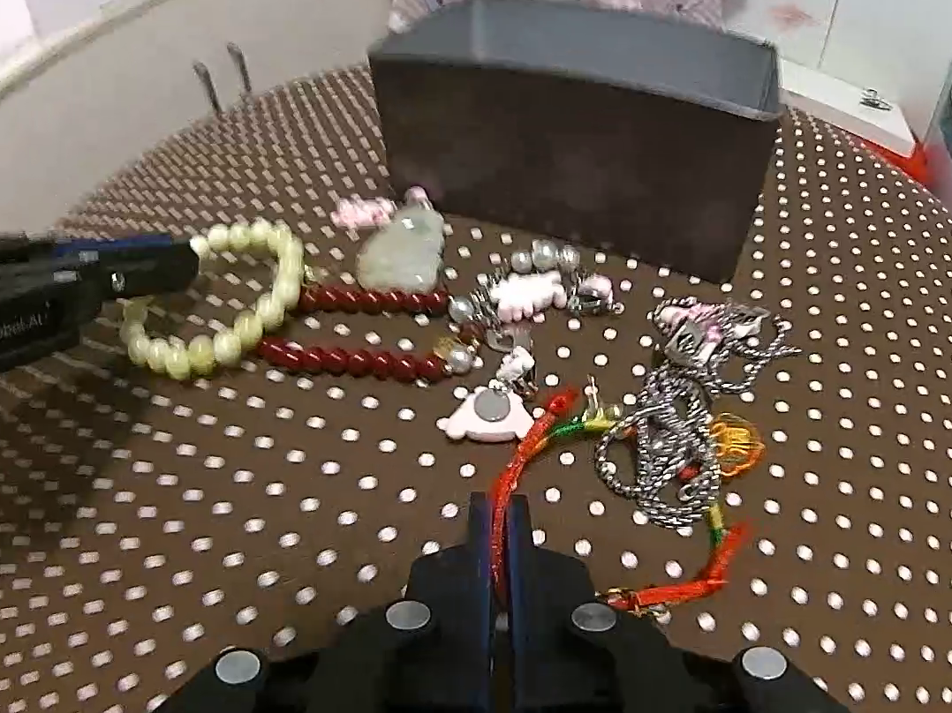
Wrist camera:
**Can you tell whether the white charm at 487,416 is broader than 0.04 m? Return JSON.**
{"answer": false}

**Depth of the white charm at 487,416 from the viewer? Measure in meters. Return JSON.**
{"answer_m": 0.145}

